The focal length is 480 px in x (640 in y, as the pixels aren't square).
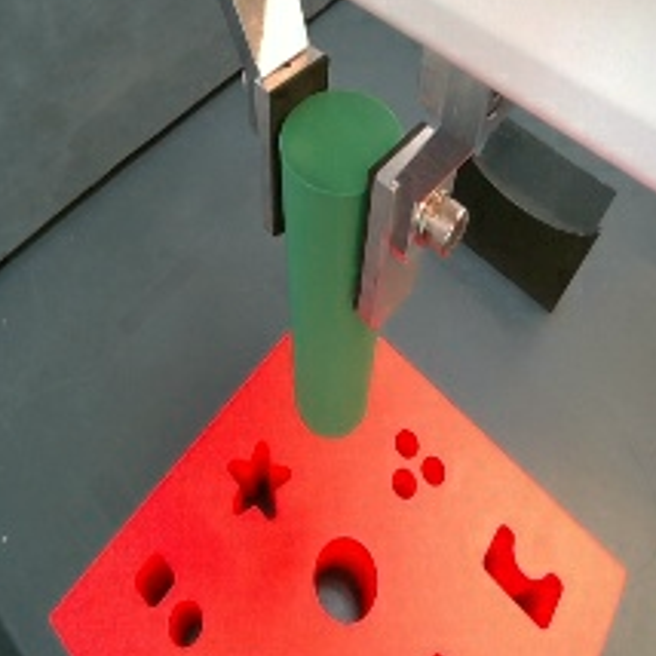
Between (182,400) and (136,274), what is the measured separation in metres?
0.10

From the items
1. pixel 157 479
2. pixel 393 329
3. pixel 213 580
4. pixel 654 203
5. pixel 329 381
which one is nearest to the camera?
pixel 329 381

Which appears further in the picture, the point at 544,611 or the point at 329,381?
the point at 544,611

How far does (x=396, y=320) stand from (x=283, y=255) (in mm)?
106

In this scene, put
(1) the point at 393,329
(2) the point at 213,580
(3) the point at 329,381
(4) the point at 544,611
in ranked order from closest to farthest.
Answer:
(3) the point at 329,381, (2) the point at 213,580, (4) the point at 544,611, (1) the point at 393,329

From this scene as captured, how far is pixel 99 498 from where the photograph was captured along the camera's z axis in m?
0.31

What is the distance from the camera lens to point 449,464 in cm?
29.5

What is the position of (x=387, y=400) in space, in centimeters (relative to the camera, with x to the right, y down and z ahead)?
(3.8, 3.5, 31.1)

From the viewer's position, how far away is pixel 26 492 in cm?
31.0

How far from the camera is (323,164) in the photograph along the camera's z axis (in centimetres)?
12.2

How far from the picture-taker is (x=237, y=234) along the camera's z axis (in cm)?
42.5

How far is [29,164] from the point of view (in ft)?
1.29

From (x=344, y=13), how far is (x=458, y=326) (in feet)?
1.17

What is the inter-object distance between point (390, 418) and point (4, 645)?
0.25 meters

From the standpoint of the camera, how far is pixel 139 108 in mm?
447

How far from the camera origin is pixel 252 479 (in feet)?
0.99

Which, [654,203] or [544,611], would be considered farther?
[654,203]

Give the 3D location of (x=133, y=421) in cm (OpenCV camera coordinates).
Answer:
(-14.2, 5.1, 34.0)

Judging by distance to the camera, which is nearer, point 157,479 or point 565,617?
point 565,617

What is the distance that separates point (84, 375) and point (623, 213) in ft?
1.67

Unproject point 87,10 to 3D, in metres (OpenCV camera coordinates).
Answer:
(-0.212, -0.210, 0.416)

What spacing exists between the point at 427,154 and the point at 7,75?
41.0 cm

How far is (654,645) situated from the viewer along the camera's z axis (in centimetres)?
30.9
